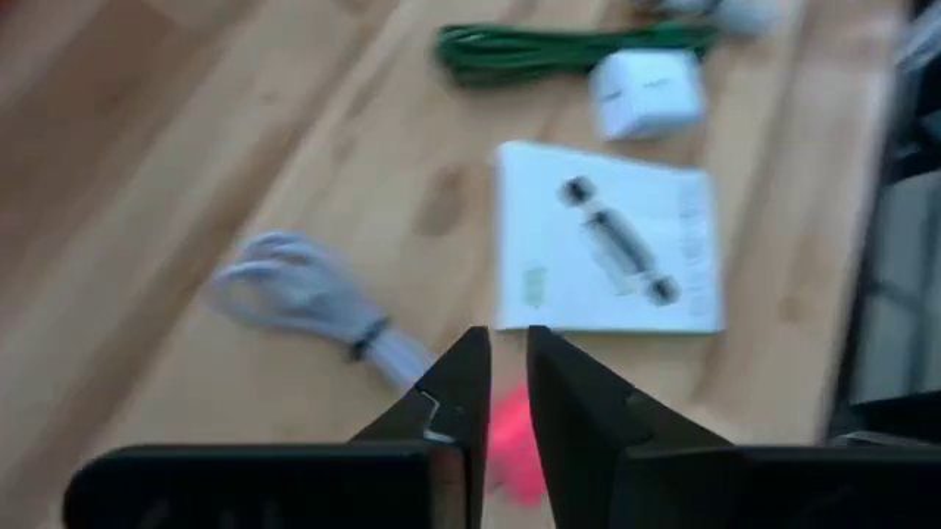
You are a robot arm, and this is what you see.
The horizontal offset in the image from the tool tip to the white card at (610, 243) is two inches to the right.
